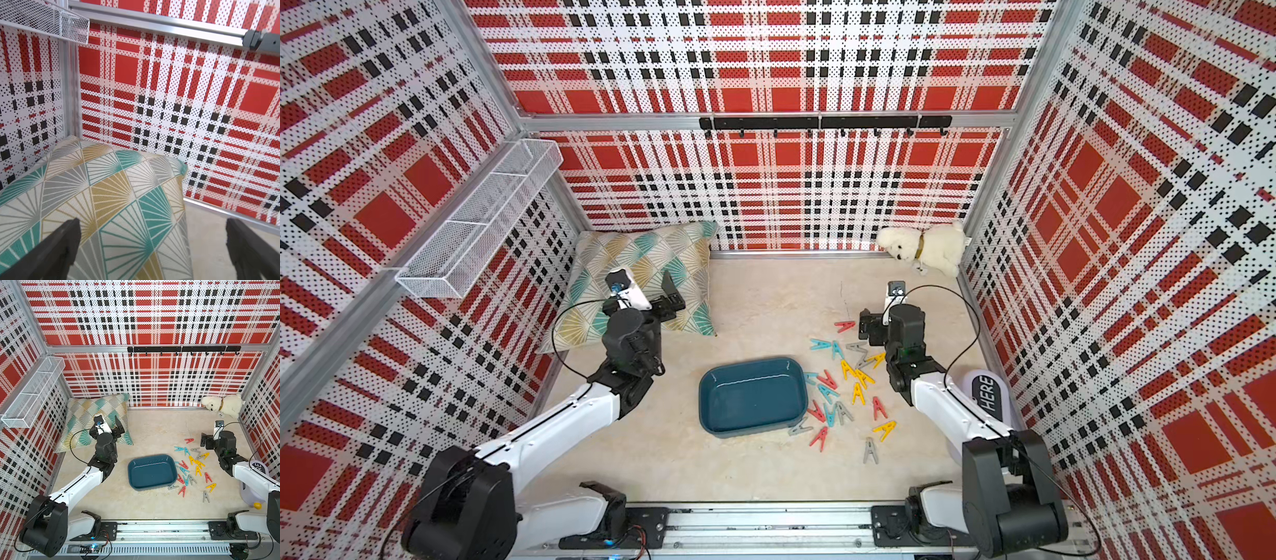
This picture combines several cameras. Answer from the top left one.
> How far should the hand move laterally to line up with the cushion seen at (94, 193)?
9.2 centimetres left
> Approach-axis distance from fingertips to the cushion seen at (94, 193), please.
12.8 centimetres
